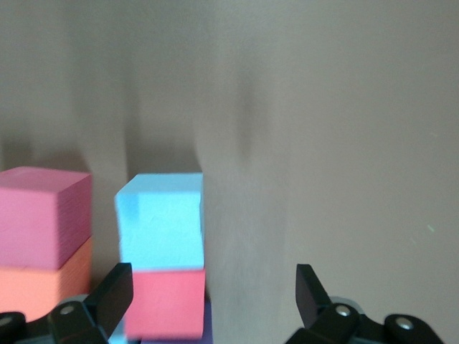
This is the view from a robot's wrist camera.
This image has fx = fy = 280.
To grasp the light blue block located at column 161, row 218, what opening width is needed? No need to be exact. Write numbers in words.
six centimetres
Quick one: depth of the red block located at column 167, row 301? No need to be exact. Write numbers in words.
twenty centimetres
